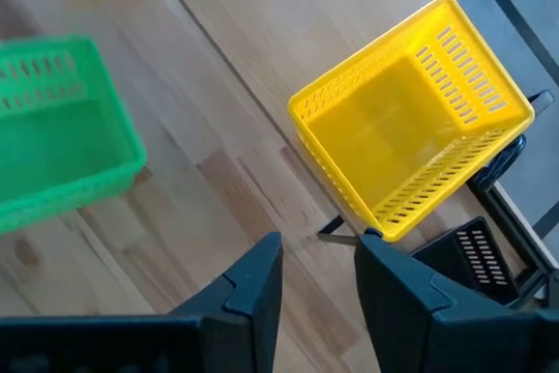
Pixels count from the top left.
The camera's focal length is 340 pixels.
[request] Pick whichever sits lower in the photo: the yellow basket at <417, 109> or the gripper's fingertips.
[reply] The gripper's fingertips.
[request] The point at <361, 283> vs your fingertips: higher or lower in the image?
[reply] Lower.
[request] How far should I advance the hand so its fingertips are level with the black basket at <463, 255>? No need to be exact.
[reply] 27 centimetres.
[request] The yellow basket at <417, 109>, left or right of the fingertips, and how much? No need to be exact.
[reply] Right by 10 centimetres.
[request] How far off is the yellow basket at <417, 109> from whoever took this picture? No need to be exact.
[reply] 29 centimetres.
